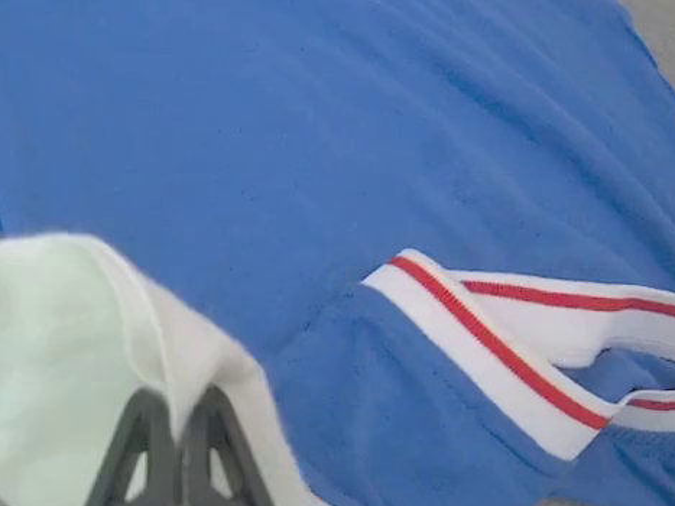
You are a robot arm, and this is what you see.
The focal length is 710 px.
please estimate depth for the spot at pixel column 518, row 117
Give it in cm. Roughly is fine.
It's 31 centimetres away.

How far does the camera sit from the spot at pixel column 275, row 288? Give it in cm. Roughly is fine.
That's 21 centimetres.

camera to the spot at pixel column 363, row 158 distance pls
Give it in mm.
It's about 259 millimetres away.

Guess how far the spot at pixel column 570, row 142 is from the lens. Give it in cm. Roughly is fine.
The camera is 31 centimetres from the spot at pixel column 570, row 142.

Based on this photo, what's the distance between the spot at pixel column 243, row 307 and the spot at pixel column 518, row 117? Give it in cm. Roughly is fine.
~16 centimetres

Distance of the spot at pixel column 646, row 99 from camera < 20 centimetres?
no

